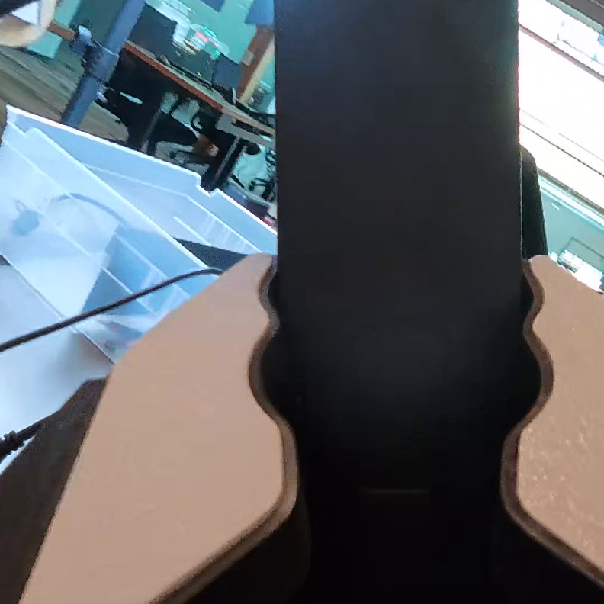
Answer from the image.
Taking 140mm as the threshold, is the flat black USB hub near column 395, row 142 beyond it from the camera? nope
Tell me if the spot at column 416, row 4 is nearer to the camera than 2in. nope
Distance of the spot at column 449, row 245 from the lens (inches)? 4
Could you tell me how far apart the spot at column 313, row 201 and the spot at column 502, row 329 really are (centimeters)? 4
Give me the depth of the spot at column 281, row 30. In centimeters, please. 11
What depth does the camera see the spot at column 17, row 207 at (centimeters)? 51
